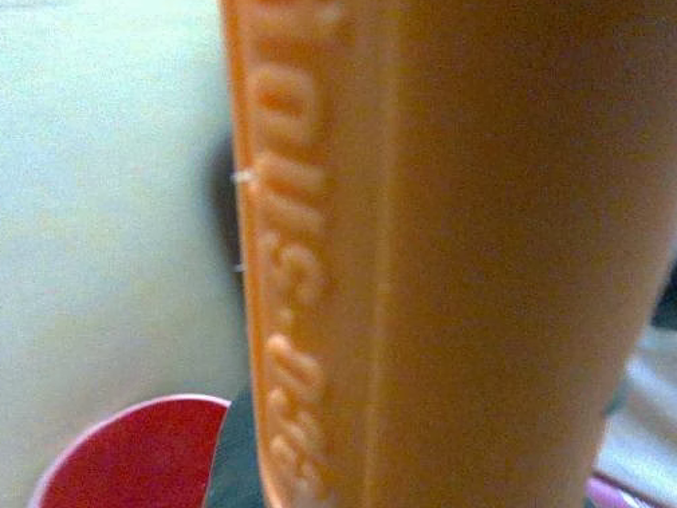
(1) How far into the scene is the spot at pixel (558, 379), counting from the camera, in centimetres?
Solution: 5.0 centimetres
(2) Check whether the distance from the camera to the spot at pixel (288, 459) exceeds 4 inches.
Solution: No
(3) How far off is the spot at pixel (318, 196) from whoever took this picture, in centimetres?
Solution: 4.9 centimetres
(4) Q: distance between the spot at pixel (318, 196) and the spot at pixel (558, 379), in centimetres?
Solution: 2.7 centimetres
